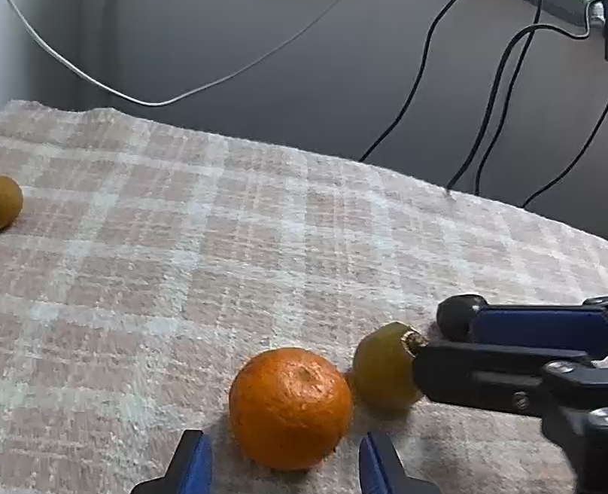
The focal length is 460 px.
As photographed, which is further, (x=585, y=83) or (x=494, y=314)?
(x=585, y=83)

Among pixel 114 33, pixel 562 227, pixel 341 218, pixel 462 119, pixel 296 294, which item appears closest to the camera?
pixel 296 294

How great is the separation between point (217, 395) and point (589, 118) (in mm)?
480

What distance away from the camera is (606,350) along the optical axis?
0.418ft

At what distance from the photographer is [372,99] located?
0.423 meters

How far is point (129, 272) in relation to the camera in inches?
7.25

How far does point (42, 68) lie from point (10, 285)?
0.254 metres

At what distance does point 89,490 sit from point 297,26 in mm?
385

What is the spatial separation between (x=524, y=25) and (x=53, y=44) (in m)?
0.418

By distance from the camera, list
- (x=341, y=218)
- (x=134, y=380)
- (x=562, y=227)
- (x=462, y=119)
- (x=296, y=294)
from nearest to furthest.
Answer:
(x=134, y=380) → (x=296, y=294) → (x=341, y=218) → (x=562, y=227) → (x=462, y=119)

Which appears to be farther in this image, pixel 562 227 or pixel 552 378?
pixel 562 227

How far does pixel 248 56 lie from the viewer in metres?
0.400

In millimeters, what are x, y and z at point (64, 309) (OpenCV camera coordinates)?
(-93, 21, 162)

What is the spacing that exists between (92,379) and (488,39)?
0.422 meters

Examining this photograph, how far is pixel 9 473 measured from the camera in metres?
0.107

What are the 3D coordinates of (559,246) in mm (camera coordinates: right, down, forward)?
(193, -7, 314)

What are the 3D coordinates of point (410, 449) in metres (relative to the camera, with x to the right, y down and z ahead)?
(0.040, 0.073, 0.155)

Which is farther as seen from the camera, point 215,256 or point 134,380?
point 215,256

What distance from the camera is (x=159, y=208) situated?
0.222 meters

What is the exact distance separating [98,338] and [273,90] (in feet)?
1.060

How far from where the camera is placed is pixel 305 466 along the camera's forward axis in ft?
0.420

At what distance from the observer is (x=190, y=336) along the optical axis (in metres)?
0.168

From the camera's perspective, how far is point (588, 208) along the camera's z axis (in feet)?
1.619
